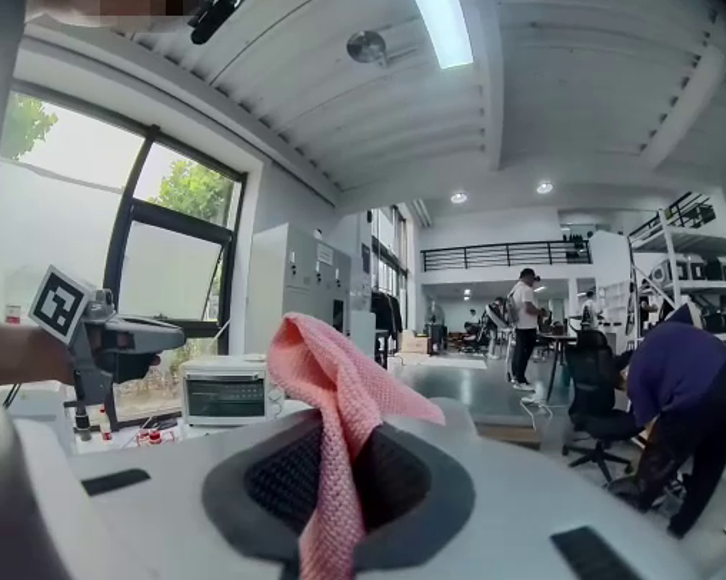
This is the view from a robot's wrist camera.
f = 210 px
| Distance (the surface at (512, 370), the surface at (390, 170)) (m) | 2.96 |
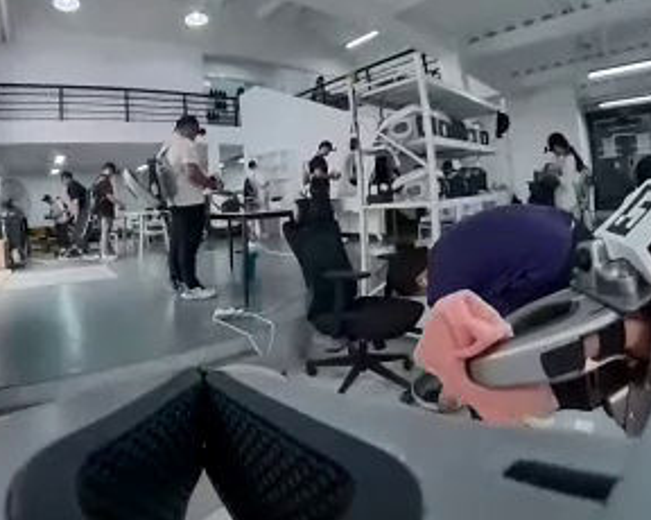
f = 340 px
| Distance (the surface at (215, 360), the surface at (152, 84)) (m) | 5.58 |
